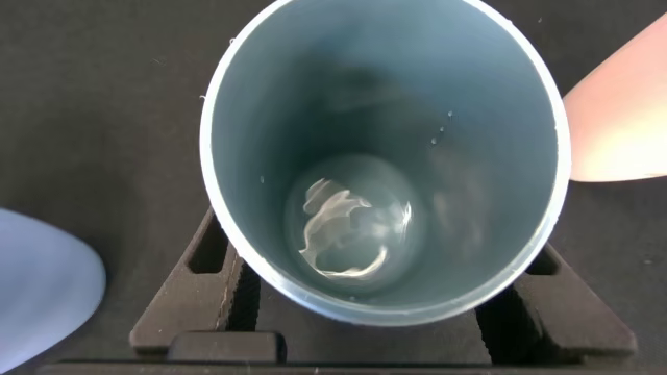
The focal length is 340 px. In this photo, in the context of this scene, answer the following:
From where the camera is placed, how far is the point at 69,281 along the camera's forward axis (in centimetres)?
14.9

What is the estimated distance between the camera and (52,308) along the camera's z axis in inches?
5.53

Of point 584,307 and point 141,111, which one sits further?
point 141,111

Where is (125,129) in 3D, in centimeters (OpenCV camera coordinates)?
(-12.4, -3.5, 20.6)

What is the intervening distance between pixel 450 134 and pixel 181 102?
170 millimetres

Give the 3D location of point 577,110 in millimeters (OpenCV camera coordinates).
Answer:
(138, -42, 184)

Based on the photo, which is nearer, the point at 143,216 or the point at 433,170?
the point at 433,170

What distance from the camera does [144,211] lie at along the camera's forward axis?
0.641 feet

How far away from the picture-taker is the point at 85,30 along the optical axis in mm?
216

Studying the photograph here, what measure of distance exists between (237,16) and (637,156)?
0.246 metres

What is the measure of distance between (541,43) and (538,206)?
0.764ft

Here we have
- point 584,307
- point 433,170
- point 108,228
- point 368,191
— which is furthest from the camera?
point 108,228

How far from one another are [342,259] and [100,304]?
0.449ft

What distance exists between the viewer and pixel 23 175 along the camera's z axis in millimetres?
195

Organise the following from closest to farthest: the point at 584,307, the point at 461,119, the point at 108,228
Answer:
the point at 584,307
the point at 461,119
the point at 108,228

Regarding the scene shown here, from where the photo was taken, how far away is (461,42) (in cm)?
8.5

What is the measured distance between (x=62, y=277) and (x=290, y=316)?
0.355ft

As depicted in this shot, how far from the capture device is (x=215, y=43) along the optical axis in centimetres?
22.3

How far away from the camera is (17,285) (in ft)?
0.389

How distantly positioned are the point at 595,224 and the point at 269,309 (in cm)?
20.8

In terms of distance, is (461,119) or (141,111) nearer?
(461,119)

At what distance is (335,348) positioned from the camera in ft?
0.602

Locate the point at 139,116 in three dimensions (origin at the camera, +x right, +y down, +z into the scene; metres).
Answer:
(-0.117, -0.044, 0.208)
